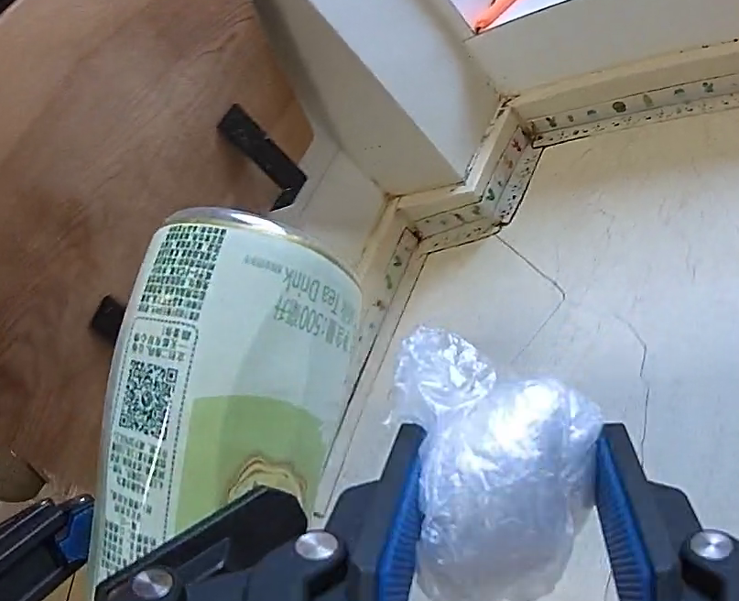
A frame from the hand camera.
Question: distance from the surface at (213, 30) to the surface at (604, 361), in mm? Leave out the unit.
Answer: 313

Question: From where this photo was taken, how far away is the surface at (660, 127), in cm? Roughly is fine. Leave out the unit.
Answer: 38

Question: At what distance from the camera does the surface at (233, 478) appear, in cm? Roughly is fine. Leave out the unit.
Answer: 13

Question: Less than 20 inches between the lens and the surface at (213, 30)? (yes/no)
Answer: yes

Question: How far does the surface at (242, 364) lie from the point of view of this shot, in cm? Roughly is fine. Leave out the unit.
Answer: 13

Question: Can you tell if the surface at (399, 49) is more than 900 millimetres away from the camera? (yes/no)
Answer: no

